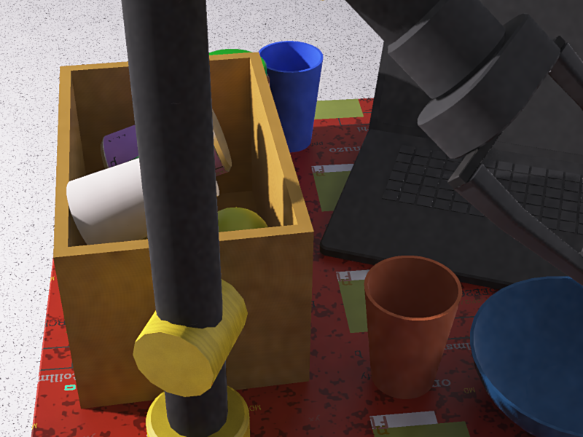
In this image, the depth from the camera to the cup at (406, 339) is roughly 78.7 cm.
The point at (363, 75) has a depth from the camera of 266.3 cm.
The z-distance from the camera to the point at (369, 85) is 261.9 cm.
